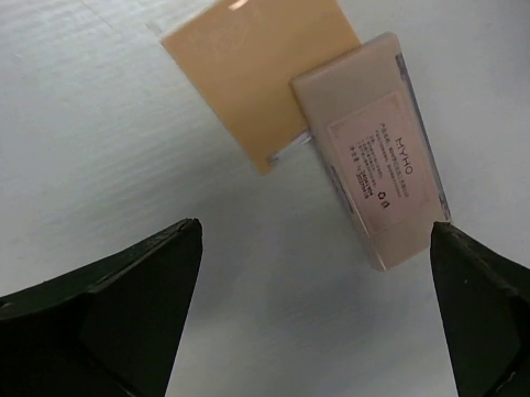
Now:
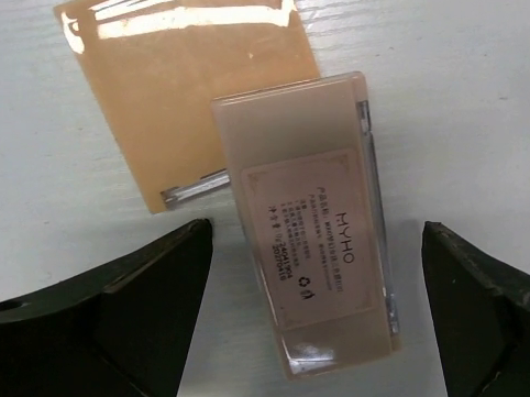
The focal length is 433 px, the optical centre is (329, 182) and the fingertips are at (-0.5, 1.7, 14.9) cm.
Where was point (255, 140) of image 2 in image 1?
[331, 101]
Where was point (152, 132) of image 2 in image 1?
[251, 114]
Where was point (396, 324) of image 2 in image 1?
[447, 212]
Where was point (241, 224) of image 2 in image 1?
[325, 167]
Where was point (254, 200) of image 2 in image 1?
[339, 145]
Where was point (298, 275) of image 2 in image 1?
[377, 191]
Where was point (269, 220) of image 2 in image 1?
[351, 156]
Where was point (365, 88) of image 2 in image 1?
[398, 43]
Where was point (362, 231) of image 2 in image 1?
[414, 148]
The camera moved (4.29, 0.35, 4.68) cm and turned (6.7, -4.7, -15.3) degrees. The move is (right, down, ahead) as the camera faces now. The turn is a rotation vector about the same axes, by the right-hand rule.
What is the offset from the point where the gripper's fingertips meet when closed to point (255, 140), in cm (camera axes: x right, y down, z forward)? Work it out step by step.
Match in image 1: (331, 101)
Lens distortion: small
Corrected for the turn = (331, 101) rotated by (-6.7, 4.7, 15.3) degrees = (380, 160)
Disparity in x = 380 - 255 = 125 px
Pixels from centre = 380 - 329 = 51 px
Depth = (focal length × move right - pixels from centre × move ahead) / disparity = (433 × 4.29 - 51 × 4.68) / 125 = (1857.57 - 238.68) / 125 = 1618.89 / 125 = 13.0 cm
Right of the camera = (x - centre x) × depth / focal length = (255 - 329) × 13.0 / 433 = -2.2 cm
Down from the camera = (y - centre y) × depth / focal length = (140 - 182) × 13.0 / 433 = -1.3 cm
Offset = (right, down, depth) - fingertips = (-2.2, -1.3, 13.0) - (-0.5, 1.7, 14.9) = (-1.7, -3.0, -1.9) cm
Between the fingers? no
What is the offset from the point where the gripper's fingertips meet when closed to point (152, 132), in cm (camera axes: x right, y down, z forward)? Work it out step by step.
Match in image 1: (251, 114)
Lens distortion: small
Corrected for the turn = (251, 114) rotated by (-6.7, 4.7, 15.3) degrees = (301, 152)
Disparity in x = 301 - 152 = 149 px
Pixels from centre = 301 - 329 = -28 px
Depth = (focal length × move right - pixels from centre × move ahead) / disparity = (433 × 4.29 - (-28) × 4.68) / 149 = (1857.57 - (-131.04)) / 149 = 1988.61 / 149 = 13.3 cm
Right of the camera = (x - centre x) × depth / focal length = (152 - 329) × 13.3 / 433 = -5.4 cm
Down from the camera = (y - centre y) × depth / focal length = (132 - 182) × 13.3 / 433 = -1.5 cm
Offset = (right, down, depth) - fingertips = (-5.4, -1.5, 13.3) - (-0.5, 1.7, 14.9) = (-4.9, -3.2, -1.6) cm
Between the fingers? no
